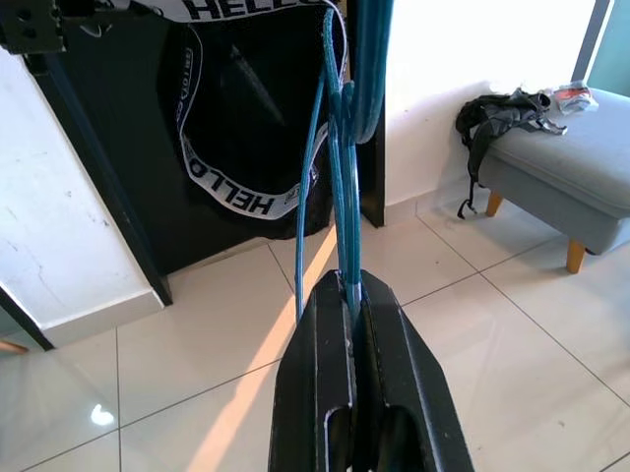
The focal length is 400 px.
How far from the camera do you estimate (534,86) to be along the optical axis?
126.0 centimetres

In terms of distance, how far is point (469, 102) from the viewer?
1.20 m

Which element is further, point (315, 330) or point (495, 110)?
point (495, 110)

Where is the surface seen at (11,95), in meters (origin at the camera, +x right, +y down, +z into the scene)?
(-0.618, -0.275, 0.808)

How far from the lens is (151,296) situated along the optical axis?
1174 mm

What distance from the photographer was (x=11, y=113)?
0.82 metres

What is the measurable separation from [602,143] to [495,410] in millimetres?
703

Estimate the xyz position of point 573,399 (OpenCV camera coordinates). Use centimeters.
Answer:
(56.2, 36.8, 86.2)

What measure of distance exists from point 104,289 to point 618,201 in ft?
4.28

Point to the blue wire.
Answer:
(340, 148)

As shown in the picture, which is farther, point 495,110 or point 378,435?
point 495,110

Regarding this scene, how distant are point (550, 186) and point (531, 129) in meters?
0.19

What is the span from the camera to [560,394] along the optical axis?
2.863 feet

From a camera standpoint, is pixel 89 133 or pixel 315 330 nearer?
pixel 315 330

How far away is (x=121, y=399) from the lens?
1.01m

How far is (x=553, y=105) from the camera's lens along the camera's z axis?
1.16 m

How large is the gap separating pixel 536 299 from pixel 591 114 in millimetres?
544

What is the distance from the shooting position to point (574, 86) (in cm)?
124.6
